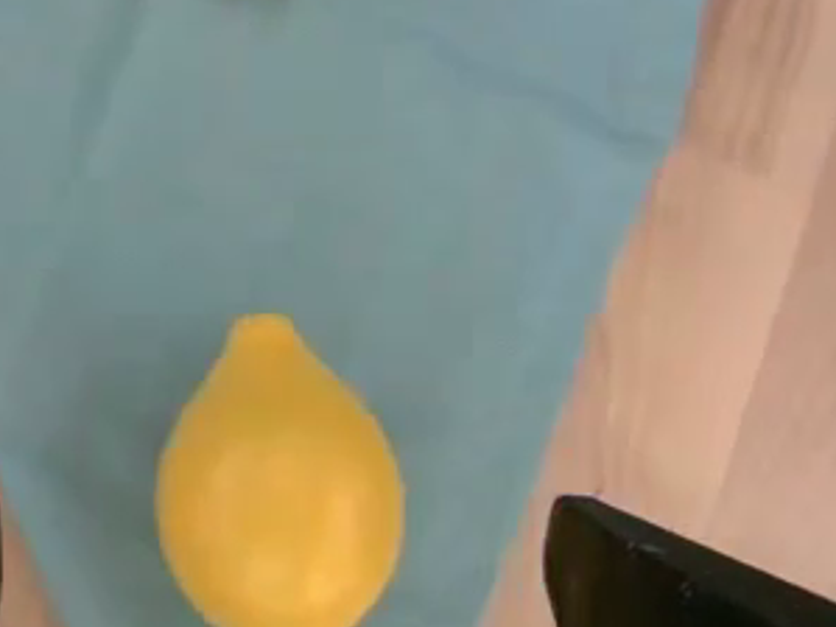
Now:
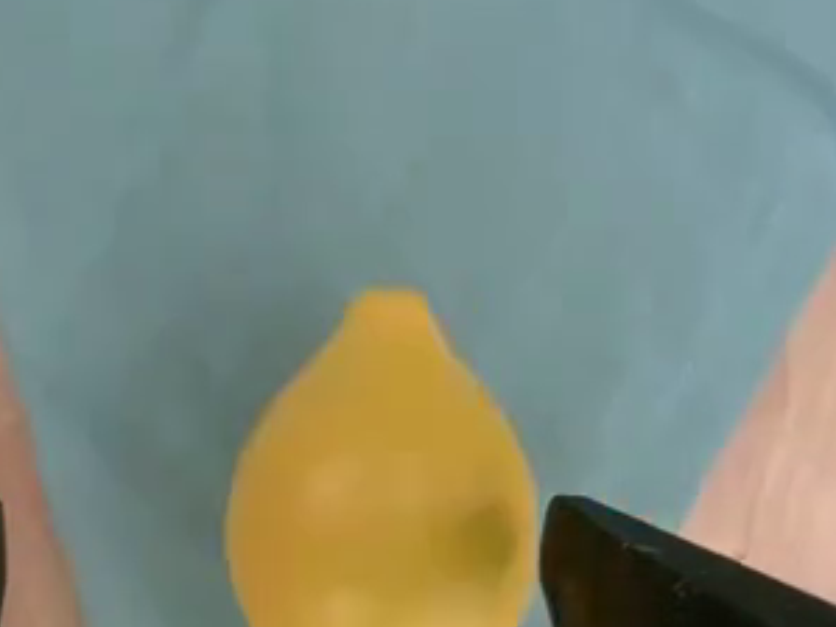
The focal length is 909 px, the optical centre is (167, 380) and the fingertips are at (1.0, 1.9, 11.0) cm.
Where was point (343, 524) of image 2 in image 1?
[248, 501]
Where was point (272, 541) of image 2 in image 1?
[192, 522]
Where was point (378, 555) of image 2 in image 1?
[276, 522]
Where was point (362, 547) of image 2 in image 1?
[262, 517]
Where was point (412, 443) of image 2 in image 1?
[294, 433]
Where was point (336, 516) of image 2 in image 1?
[242, 496]
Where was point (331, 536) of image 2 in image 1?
[239, 512]
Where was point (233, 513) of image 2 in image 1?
[160, 504]
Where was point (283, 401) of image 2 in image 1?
[189, 411]
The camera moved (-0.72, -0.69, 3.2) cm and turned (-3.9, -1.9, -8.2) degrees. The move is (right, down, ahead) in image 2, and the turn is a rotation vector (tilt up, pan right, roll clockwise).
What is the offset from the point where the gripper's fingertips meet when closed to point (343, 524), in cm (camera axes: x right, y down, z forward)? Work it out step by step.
In image 1: (248, 501)
Lens distortion: small
Without the rotation = (248, 501) rotated by (3.9, 1.9, 8.2) degrees = (264, 451)
Disparity in x = 264 − 343 = -79 px
Pixels from centre = 264 − 167 = 97 px
Depth = (focal length × move right − pixels from centre × move ahead) / disparity = (909 × (-0.72) − 97 × 3.2) / (-79) = (-654.48 − 310.4) / (-79) = -964.88 / (-79) = 12.2 cm
Right of the camera = (x − centre x) × depth / focal length = (343 − 167) × 12.2 / 909 = 2.4 cm
Down from the camera = (y − centre y) × depth / focal length = (524 − 380) × 12.2 / 909 = 1.9 cm
Offset = (right, down, depth) − fingertips = (2.4, 1.9, 12.2) − (1.0, 1.9, 11.0) = (1.4, 0.0, 1.2) cm
Between the fingers? maybe
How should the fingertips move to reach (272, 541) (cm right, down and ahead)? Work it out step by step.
In image 1: (192, 522)
Lens distortion: small
Without the rotation = (192, 522) rotated by (3.9, 1.9, 8.2) degrees = (206, 464)
Disparity in y = 464 − 541 = -77 px
Pixels from centre = 464 − 380 = 84 px
Depth = (focal length × move down − pixels from centre × move ahead) / disparity = (909 × (-0.69) − 84 × 3.2) / (-77) = (-627.21 − 268.8) / (-77) = -896.01 / (-77) = 11.6 cm
Right of the camera = (x − centre x) × depth / focal length = (272 − 167) × 11.6 / 909 = 1.3 cm
Down from the camera = (y − centre y) × depth / focal length = (541 − 380) × 11.6 / 909 = 2.1 cm
Offset = (right, down, depth) − fingertips = (1.3, 2.1, 11.6) − (1.0, 1.9, 11.0) = (0.3, 0.2, 0.6) cm
Between the fingers? maybe
